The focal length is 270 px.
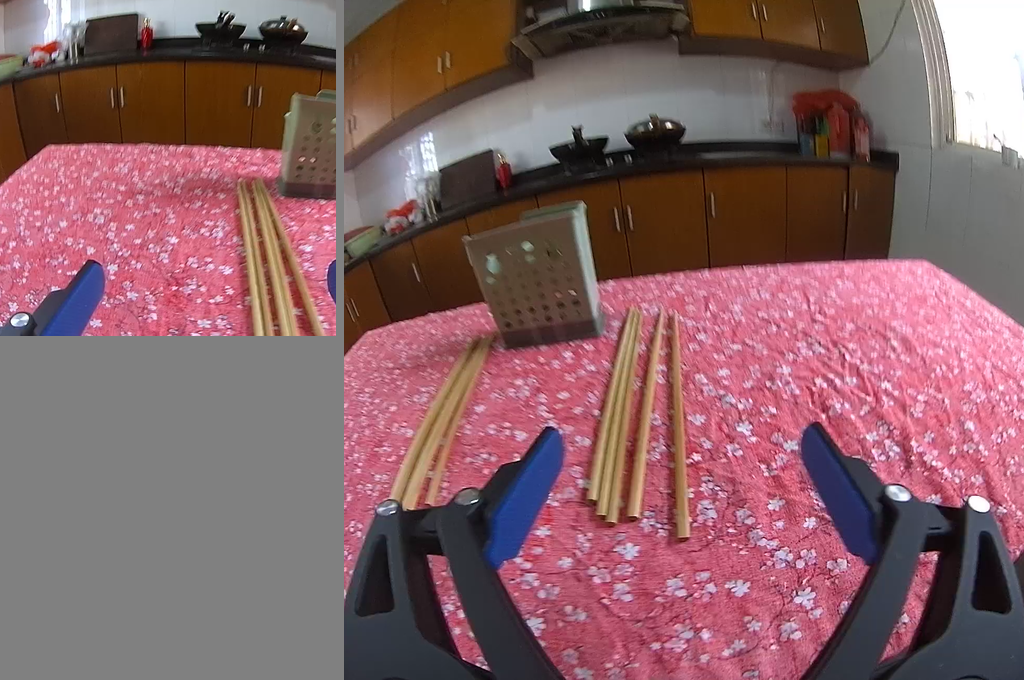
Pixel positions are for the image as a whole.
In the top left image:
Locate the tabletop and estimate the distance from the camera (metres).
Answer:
(44, 253), 0.274 metres

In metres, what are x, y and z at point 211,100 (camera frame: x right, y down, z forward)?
(0.229, -0.371, 1.426)

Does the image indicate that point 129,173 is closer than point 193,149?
Yes

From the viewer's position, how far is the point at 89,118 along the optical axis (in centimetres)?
157.0

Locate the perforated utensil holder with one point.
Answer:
(331,147)

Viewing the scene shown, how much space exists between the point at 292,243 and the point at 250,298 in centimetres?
9.3

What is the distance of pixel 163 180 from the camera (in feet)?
1.32

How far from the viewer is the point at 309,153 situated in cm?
31.1

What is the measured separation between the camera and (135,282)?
235 mm

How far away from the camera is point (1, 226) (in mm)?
319

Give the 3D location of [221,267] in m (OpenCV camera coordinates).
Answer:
(0.049, 0.096, 0.244)

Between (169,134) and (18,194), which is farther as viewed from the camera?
(169,134)

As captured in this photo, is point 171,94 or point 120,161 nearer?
point 120,161

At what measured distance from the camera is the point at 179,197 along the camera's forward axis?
36.0 cm

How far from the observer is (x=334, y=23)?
1535 mm

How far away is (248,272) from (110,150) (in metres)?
0.37

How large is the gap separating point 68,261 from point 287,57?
1450 millimetres

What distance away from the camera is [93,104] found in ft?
5.00

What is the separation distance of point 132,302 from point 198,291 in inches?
2.35
